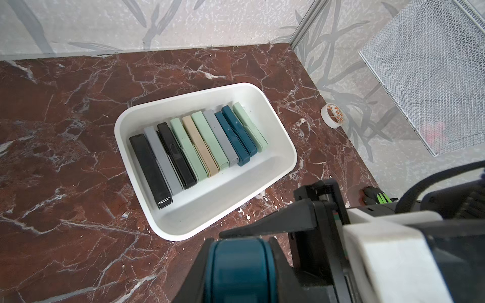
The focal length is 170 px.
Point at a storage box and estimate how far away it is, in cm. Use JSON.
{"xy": [199, 206], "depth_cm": 36.3}
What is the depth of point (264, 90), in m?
0.580
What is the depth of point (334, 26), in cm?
64.1
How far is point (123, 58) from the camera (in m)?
0.425
